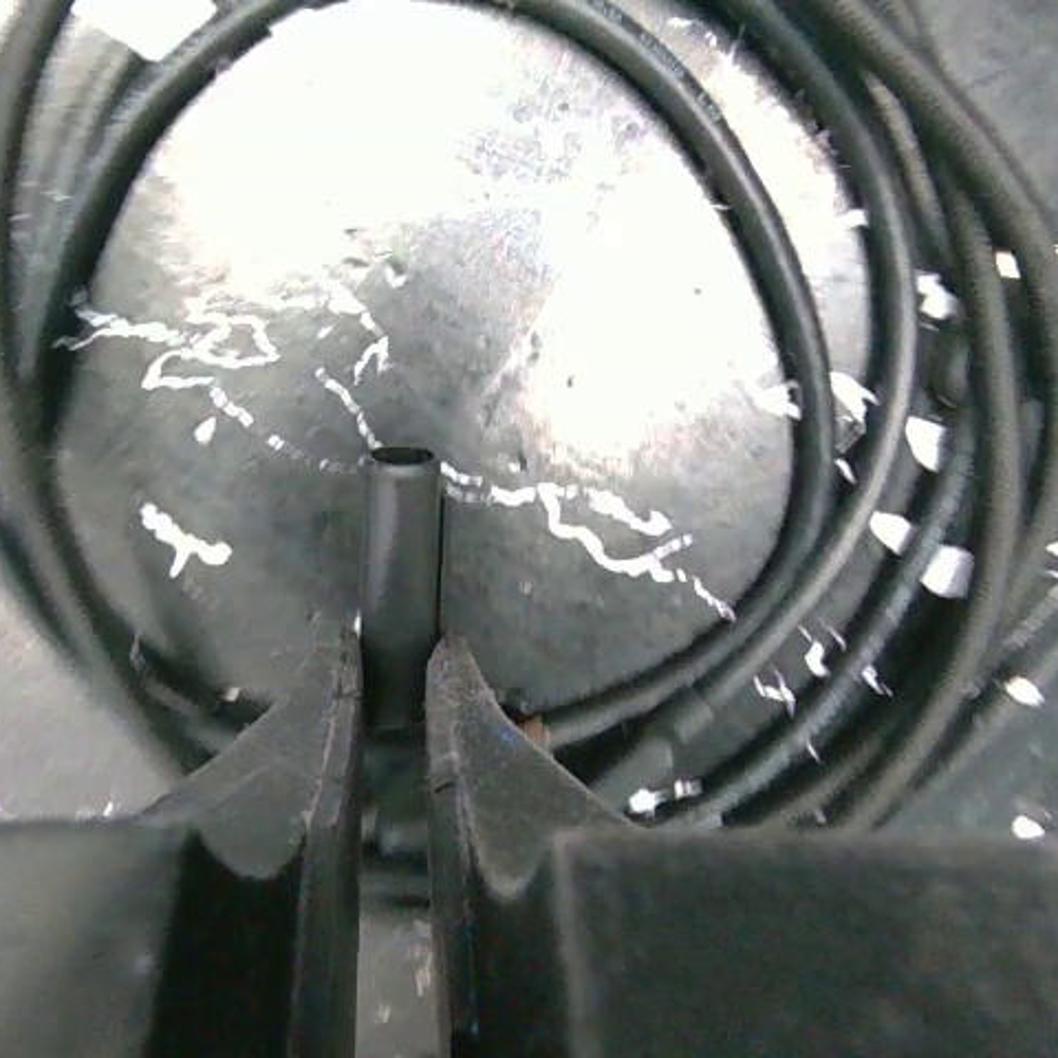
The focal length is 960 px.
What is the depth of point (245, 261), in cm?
14.9
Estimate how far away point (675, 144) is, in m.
0.14
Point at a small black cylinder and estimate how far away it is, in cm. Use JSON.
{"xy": [404, 468], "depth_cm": 13.5}
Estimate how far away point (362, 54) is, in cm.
14.0
